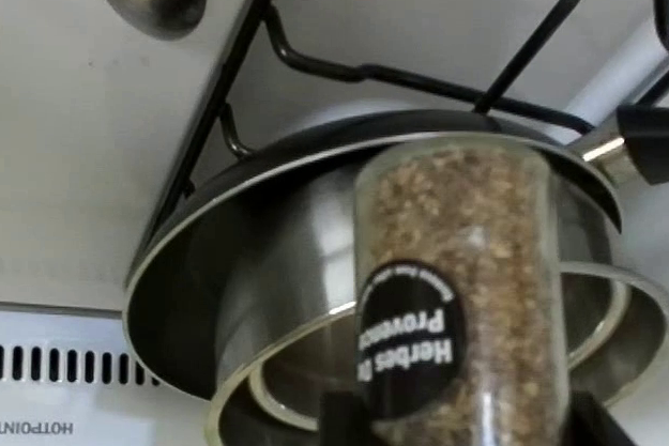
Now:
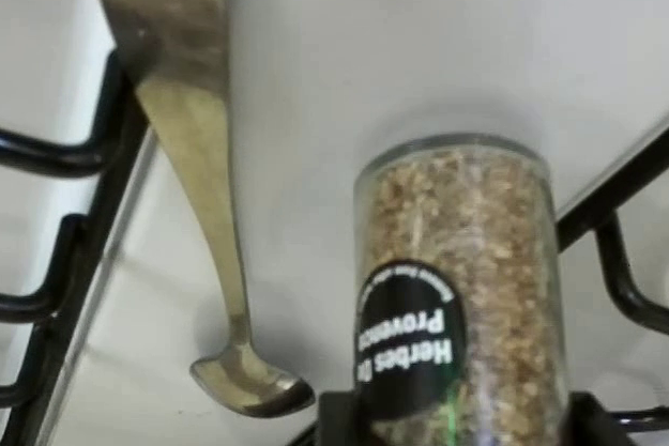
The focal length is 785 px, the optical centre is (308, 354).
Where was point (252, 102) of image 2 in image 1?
out of view
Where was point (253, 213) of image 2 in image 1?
out of view
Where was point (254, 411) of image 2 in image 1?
[152, 23]
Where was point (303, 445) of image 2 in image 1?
[206, 125]
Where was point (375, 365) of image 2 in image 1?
moved
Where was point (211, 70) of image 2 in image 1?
out of view
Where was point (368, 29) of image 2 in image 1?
out of view
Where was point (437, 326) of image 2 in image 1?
moved
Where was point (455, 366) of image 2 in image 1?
moved
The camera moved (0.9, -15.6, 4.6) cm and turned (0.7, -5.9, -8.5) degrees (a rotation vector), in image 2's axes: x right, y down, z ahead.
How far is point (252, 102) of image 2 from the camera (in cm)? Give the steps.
Same point in image 1: out of view, so can't triangulate
Depth ≈ 16.5 cm
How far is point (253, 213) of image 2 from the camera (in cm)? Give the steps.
Same point in image 1: out of view, so can't triangulate
Depth ≈ 19.6 cm
